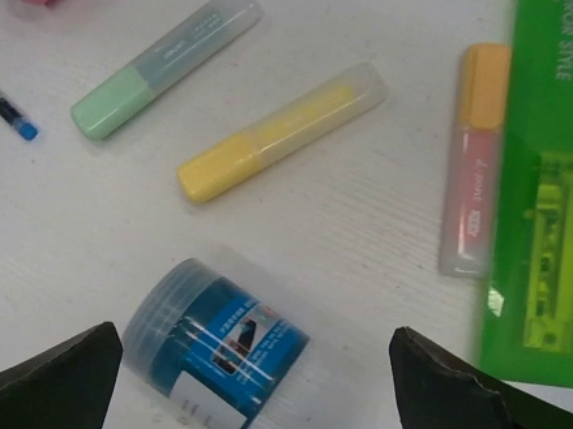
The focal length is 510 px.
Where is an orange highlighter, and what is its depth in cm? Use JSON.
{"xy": [474, 157], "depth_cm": 25.4}
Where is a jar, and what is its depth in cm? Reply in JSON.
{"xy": [217, 352], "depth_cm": 22.2}
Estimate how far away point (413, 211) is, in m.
0.271
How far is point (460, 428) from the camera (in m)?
0.098
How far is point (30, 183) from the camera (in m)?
0.304
